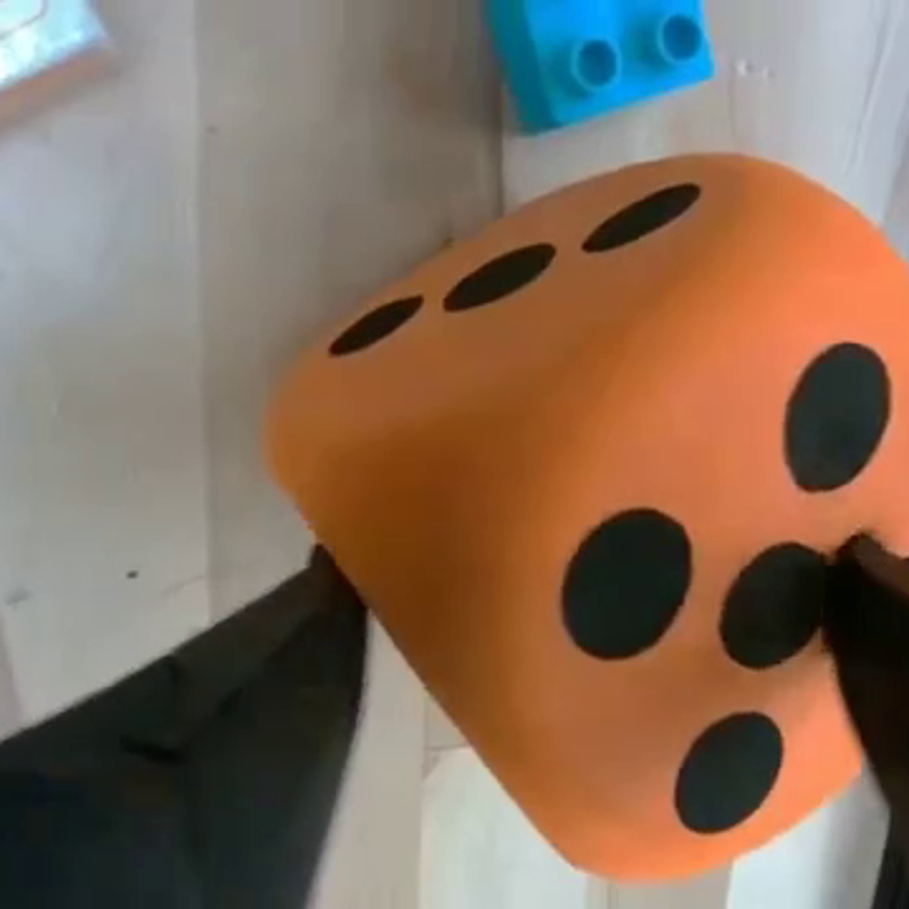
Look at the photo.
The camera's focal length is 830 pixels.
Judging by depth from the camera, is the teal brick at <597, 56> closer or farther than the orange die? Farther
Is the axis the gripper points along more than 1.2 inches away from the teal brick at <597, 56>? Yes
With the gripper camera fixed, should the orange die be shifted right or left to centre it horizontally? Left
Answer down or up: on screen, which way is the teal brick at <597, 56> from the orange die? Up
